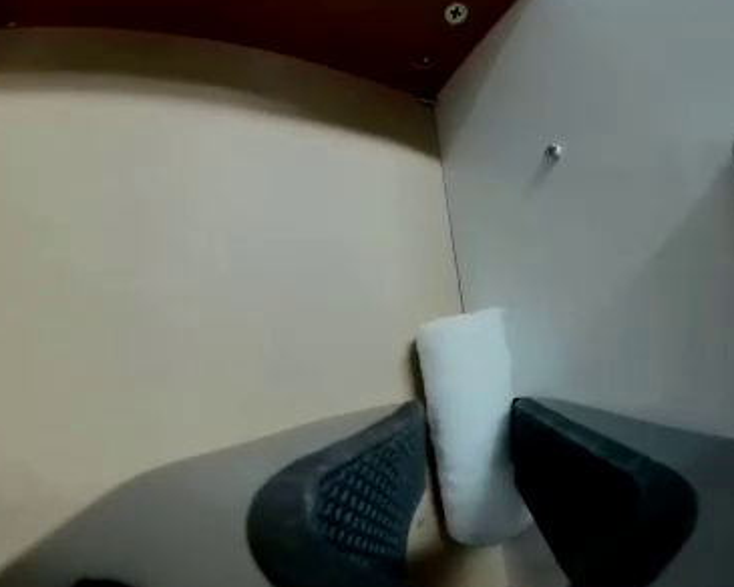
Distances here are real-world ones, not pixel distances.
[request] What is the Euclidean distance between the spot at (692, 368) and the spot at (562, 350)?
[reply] They're about 43 millimeters apart.
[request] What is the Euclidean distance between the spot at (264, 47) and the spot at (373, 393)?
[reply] They're about 179 millimeters apart.
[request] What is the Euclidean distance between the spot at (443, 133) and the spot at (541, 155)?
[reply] They're about 80 millimeters apart.
